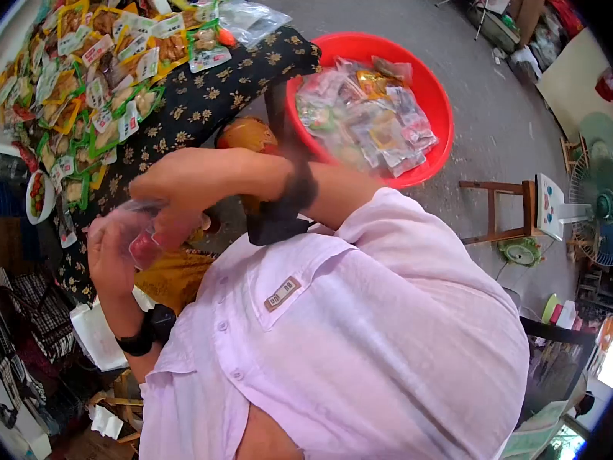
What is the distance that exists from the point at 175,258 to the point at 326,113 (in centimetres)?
66.0

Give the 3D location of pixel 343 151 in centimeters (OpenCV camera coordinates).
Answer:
(12.7, -26.2, 75.2)

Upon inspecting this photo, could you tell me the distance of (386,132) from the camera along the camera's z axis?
75.8 cm

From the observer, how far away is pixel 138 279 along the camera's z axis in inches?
15.42

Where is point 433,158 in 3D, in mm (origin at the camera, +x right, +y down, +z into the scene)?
(483, -269, 765)

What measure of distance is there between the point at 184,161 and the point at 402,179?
732 millimetres

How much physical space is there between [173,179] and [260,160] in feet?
0.267

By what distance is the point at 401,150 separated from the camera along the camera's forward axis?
0.757m

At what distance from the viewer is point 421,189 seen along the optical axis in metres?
0.904

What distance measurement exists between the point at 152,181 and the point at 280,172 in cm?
12.4

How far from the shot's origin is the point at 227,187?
0.639 feet

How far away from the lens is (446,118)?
721mm

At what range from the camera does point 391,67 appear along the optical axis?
761 millimetres

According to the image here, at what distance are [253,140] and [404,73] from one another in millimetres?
786

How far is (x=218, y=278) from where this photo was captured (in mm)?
314

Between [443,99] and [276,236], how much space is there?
2.953 feet

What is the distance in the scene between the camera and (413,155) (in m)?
0.760

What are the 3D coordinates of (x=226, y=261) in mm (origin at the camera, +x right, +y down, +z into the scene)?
(-123, 49, 344)
